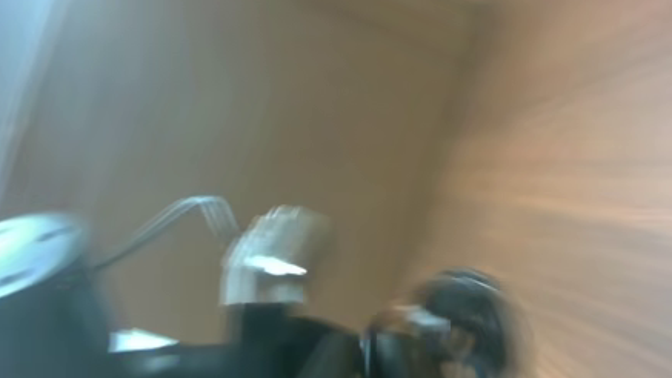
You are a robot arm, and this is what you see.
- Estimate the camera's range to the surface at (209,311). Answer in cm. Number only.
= 93.6
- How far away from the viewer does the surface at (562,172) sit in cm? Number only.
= 47.3
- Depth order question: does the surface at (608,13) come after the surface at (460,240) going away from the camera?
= No.
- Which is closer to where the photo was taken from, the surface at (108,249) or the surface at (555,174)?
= surface at (555,174)
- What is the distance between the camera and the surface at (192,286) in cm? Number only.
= 93.3
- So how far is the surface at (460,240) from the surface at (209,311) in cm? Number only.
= 50.3
